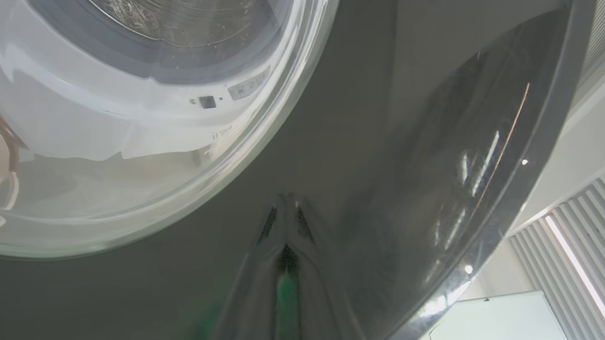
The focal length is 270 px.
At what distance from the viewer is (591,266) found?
1737 mm

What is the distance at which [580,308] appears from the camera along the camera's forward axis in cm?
175.3

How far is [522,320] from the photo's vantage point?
4.291ft

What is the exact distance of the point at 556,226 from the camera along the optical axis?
2002 mm

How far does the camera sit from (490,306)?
1343 millimetres

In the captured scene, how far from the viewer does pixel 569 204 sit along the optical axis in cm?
193.2

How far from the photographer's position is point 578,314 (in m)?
1.751
